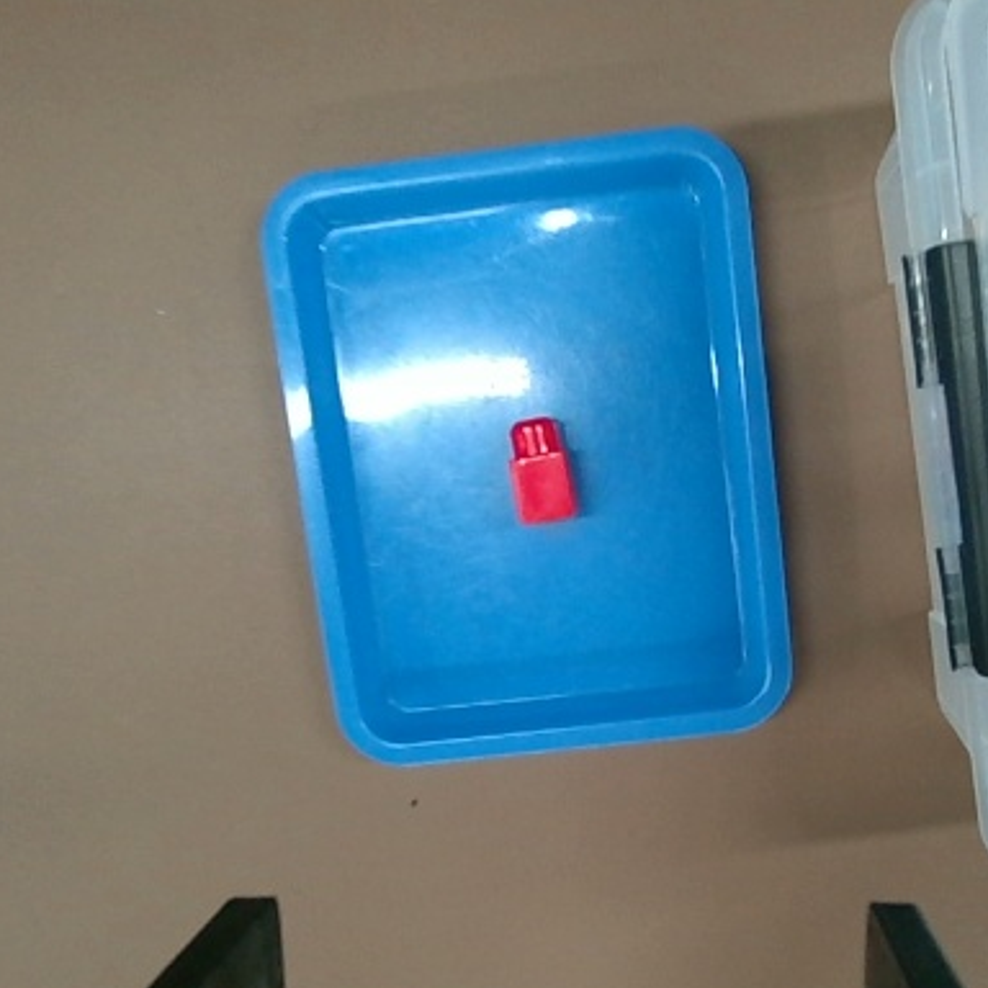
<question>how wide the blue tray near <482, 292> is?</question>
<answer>Close to 26.4 centimetres.</answer>
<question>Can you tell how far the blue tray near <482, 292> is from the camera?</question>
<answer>Depth: 56.6 centimetres.</answer>
